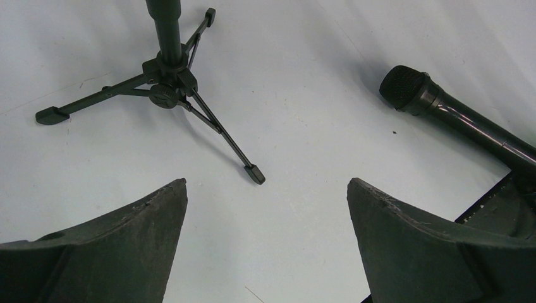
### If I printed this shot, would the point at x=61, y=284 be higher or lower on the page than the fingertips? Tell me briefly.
The point at x=61, y=284 is lower in the shot.

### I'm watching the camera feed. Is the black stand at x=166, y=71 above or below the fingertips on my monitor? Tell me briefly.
The black stand at x=166, y=71 appears above the fingertips in the picture.

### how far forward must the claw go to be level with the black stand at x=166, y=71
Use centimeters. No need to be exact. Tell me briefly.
Around 9 centimeters forward.

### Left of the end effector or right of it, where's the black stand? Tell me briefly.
Left, no doubt.

